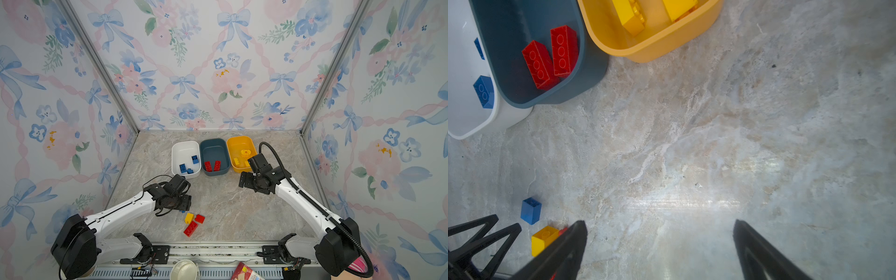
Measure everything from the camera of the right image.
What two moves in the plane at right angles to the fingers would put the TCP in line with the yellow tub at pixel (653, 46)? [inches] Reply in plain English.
0.2 in to the left and 3.8 in up, then it's aligned.
